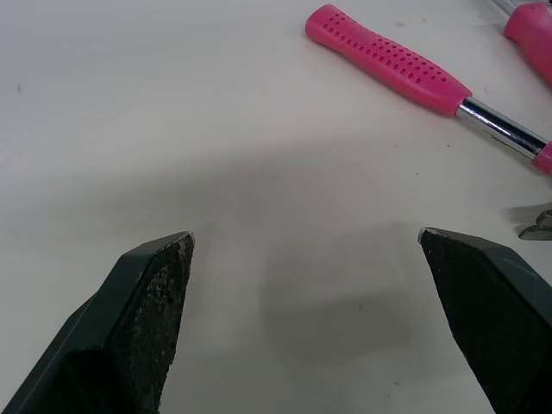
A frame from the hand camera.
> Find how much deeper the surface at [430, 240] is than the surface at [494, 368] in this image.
by 0.027 metres
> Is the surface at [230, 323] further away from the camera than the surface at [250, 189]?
No.
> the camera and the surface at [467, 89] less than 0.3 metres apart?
Yes.
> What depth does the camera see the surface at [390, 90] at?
Close to 0.158 metres.
